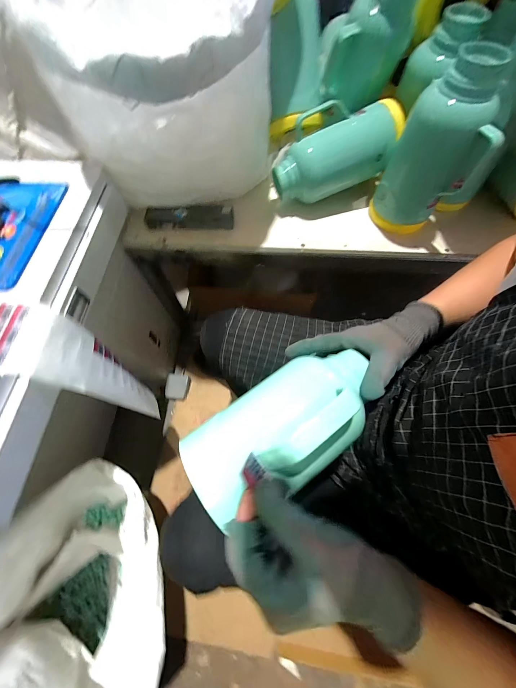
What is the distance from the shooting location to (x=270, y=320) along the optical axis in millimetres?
454

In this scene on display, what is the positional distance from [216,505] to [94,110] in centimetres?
54.1

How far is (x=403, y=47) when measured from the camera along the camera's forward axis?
54.5 cm

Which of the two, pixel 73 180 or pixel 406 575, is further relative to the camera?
pixel 73 180

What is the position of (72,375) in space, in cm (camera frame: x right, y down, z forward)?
(-29.6, 5.0, 41.4)

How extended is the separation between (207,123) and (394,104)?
0.432 meters

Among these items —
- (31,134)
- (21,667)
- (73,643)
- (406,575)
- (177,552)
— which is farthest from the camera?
(31,134)

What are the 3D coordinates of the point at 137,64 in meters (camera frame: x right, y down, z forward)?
(-0.145, -0.335, 0.311)

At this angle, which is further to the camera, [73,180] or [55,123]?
[55,123]

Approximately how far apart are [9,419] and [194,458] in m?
0.270

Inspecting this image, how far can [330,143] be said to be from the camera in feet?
1.812

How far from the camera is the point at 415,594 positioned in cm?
21.0

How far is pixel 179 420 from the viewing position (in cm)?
82.2

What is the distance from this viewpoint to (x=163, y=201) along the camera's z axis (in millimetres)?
561

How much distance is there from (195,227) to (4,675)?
91.8 centimetres

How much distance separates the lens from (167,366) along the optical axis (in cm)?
87.7

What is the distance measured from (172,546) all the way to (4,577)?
0.450m

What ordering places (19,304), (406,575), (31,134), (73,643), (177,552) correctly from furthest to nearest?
(31,134), (73,643), (19,304), (177,552), (406,575)

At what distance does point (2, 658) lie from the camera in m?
0.527

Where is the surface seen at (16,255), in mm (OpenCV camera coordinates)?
(-403, -148, 432)

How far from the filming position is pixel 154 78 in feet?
1.084

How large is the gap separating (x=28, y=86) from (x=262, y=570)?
1.041 m

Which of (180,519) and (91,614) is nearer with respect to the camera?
(180,519)
